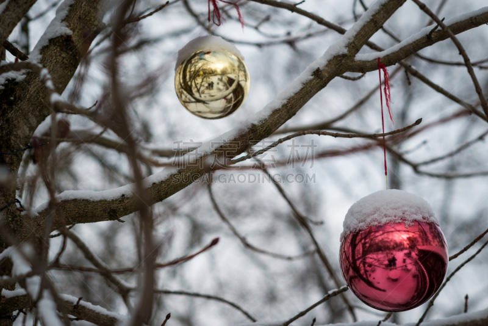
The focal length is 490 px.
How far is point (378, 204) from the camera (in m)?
0.396
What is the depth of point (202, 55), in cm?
49.0
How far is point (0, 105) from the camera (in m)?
0.448
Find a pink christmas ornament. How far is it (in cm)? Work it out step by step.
Pixel: (393, 251)
Edge pixels: (383, 191), (402, 311)
Size in the image = √((402 - 383)² + (311 - 191)²) = 121 px
Real size ≈ 9.5 cm
Distance from the camera = focal length × real size / size in the image = 490 × 9.5 / 121 = 38.5 cm
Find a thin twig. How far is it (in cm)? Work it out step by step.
Pixel: (323, 132)
Edge pixels: (232, 160), (420, 121)
Size in the image = √((420 - 232)² + (160 - 121)²) = 192 px
Real size ≈ 15.1 cm
Distance from the camera = focal length × real size / size in the image = 490 × 15.1 / 192 = 38.5 cm
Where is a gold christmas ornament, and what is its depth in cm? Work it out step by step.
Pixel: (211, 77)
Edge pixels: (201, 37), (221, 117)
Size in the image = √((221 - 201)² + (117 - 37)²) = 82 px
Real size ≈ 8.3 cm
Distance from the camera = focal length × real size / size in the image = 490 × 8.3 / 82 = 49.6 cm
